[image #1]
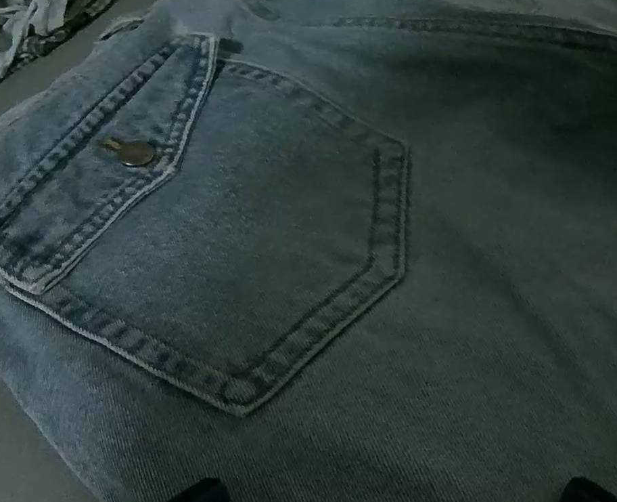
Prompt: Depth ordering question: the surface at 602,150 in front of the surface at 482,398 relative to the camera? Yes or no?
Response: no

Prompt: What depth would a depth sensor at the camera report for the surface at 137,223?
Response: About 8.2 inches from the camera.

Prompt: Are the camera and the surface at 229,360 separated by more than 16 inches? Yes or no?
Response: no

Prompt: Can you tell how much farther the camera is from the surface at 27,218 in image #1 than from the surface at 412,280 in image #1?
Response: The surface at 27,218 in image #1 is 1.2 inches farther back.

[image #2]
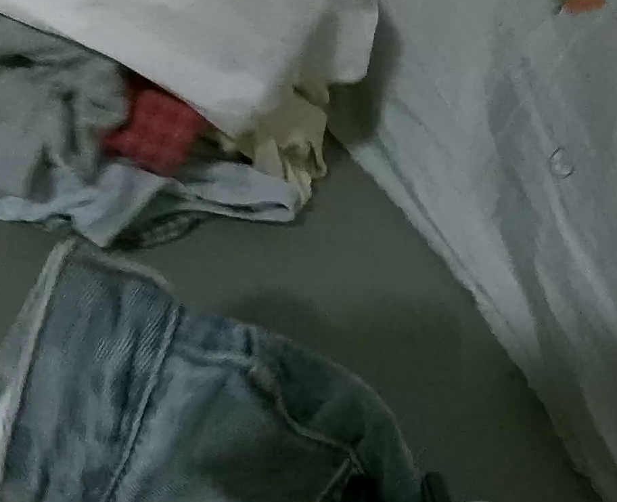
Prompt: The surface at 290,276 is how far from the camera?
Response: Close to 16.7 inches.

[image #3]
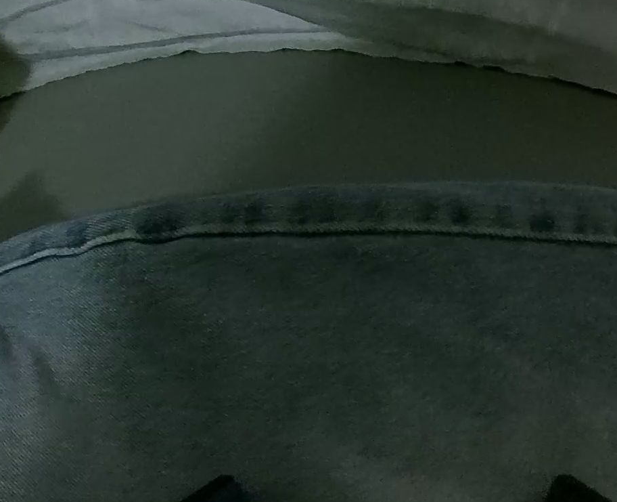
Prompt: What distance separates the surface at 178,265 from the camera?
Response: 8.8 inches.

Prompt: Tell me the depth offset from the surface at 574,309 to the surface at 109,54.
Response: 11.0 inches behind.

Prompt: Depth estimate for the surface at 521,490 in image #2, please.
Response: Roughly 14.7 inches from the viewpoint.

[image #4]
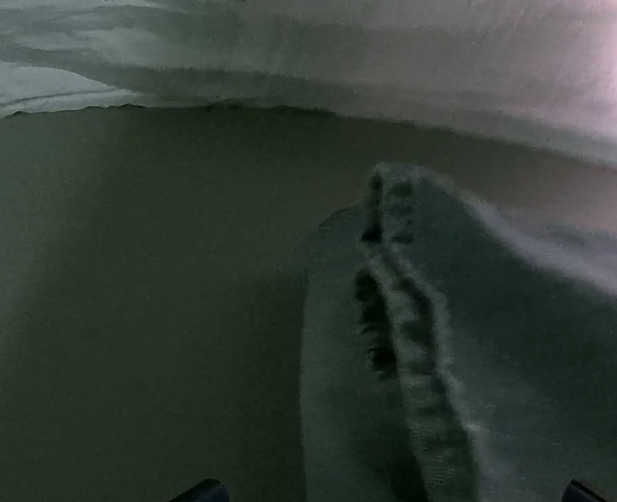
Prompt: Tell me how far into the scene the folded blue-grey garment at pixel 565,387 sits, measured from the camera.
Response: That's 7.6 inches.

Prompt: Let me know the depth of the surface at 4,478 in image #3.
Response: I'd estimate 6.7 inches.

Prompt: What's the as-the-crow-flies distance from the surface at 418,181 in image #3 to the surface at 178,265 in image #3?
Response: approx 4.8 inches

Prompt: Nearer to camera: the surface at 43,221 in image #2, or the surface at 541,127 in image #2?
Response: The nearer one is the surface at 43,221 in image #2.

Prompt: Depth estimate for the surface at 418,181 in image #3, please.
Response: Looks like 9.7 inches.

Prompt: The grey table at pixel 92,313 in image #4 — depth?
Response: It's roughly 11.5 inches from the lens.

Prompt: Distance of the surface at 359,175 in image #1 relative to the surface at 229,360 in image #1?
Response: ~3.8 inches

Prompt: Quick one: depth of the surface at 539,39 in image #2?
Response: Roughly 18.4 inches from the viewpoint.

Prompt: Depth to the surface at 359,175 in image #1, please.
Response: Approximately 8.5 inches.

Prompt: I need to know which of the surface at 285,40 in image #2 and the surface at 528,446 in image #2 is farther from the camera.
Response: My answer is the surface at 528,446 in image #2.

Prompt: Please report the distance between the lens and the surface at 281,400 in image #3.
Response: The camera is 6.6 inches from the surface at 281,400 in image #3.

